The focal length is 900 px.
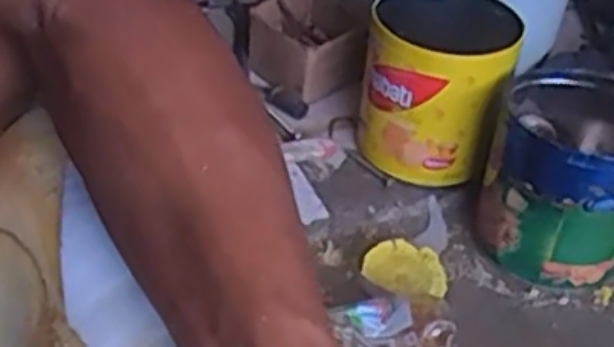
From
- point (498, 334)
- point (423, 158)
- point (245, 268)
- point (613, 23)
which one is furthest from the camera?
point (613, 23)

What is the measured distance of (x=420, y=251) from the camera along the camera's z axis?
841 mm

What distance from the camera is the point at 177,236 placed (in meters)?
0.312

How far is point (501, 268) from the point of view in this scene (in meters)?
0.852

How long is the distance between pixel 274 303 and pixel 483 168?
662 mm

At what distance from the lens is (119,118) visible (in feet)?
1.090

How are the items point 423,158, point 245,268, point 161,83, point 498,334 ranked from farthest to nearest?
point 423,158
point 498,334
point 161,83
point 245,268

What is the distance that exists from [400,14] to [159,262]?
27.49 inches

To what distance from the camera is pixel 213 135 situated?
321mm

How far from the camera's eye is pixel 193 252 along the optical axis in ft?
1.007

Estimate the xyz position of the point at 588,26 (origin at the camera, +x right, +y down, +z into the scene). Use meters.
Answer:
(0.371, -0.193, 1.183)

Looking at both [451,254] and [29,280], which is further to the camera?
[451,254]

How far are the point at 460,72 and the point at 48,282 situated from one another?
0.527 m

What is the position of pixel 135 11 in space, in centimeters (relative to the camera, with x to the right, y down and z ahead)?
(-6.6, -6.2, 34.7)

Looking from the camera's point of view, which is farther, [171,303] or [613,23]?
[613,23]

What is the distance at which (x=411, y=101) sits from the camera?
0.866 meters

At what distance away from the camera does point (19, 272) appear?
0.432 metres

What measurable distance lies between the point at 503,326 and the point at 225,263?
22.11 inches

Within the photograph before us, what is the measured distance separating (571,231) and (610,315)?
0.097m

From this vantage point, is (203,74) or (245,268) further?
(203,74)

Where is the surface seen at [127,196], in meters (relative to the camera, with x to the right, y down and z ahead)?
(-0.067, 0.009, 0.334)

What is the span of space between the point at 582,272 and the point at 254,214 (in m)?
0.593

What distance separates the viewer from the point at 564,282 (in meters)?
0.829
